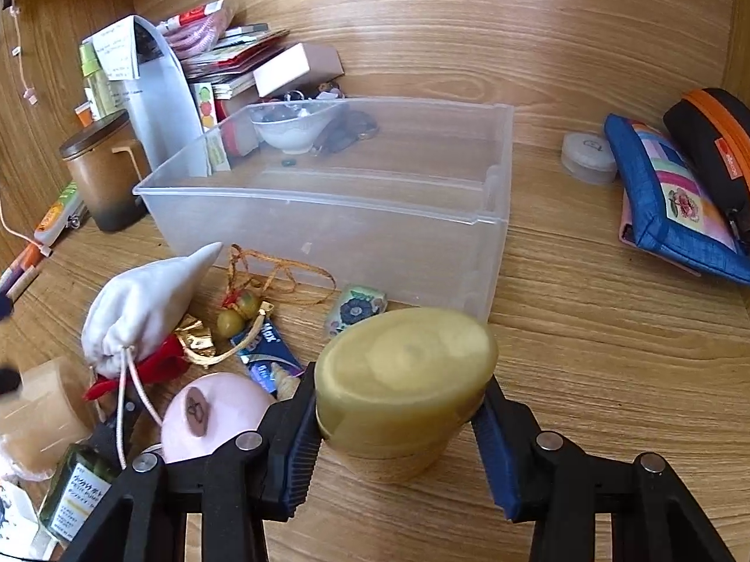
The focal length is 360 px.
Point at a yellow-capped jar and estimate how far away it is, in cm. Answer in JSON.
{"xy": [399, 381], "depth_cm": 8.8}
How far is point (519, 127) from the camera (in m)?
0.351
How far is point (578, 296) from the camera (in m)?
0.213
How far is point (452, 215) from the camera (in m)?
0.154
